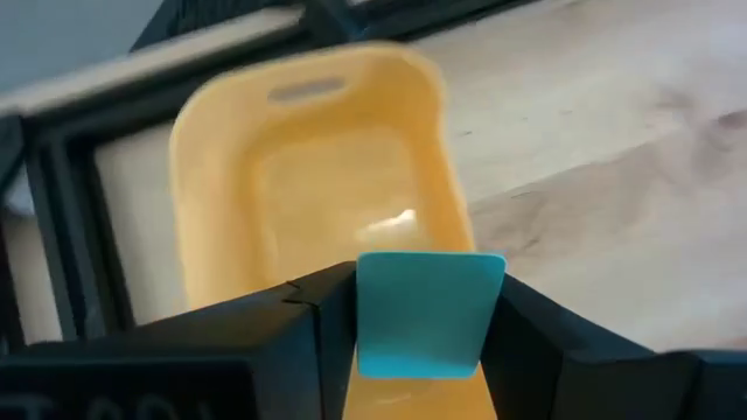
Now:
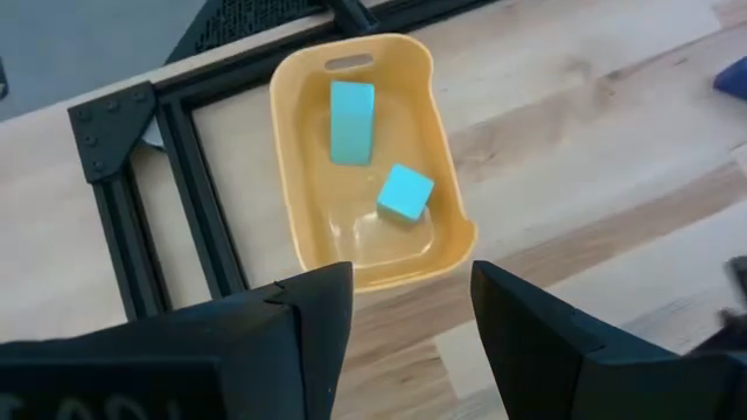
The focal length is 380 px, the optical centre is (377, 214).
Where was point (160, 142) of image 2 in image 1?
[29, 204]
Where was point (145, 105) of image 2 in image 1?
[8, 149]
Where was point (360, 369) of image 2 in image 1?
out of view
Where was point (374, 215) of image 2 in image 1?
hidden
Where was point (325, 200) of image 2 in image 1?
hidden
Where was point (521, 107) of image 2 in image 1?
[583, 165]
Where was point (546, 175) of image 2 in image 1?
[616, 276]
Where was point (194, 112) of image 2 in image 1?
[98, 150]
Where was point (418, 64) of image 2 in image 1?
[426, 105]
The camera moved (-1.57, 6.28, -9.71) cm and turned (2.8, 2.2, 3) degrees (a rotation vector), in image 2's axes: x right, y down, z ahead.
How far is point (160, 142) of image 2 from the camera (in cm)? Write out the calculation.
Same point in image 1: (29, 204)
Lens distortion: small
Without the rotation = (29, 204) rotated by (-2.8, -2.2, -3) degrees = (1, 242)
Shift in x = 1 - 160 = -159 px
Pixels from centre = 1 - 377 = -376 px
Depth = (focal length * move right - pixels from centre * move ahead) / shift = (380 * (-1.57) - (-376) * (-9.71)) / (-159) = (-596.6 - 3650.96) / (-159) = -4247.56 / (-159) = 26.7 cm
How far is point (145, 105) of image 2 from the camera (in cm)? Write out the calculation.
Same point in image 1: (8, 149)
Lens distortion: small
Without the rotation = (8, 149) rotated by (-2.8, -2.2, -3) degrees = (-22, 186)
Shift in x = -22 - 145 = -167 px
Pixels from centre = -22 - 377 = -399 px
Depth = (focal length * move right - pixels from centre * move ahead) / shift = (380 * (-1.57) - (-399) * (-9.71)) / (-167) = (-596.6 - 3874.29) / (-167) = -4470.89 / (-167) = 26.8 cm
